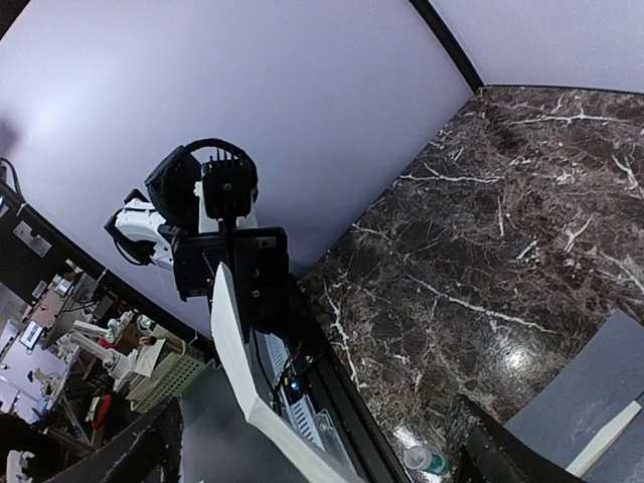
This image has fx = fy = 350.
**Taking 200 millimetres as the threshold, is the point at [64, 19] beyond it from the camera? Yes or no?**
yes

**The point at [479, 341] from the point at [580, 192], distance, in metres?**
approx. 0.267 metres

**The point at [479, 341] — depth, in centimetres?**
approx. 39.4 centimetres

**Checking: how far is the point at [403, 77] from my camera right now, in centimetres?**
approx. 76.7 centimetres

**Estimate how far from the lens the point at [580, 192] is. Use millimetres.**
approx. 397 millimetres

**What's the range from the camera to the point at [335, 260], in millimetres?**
approx. 756 millimetres

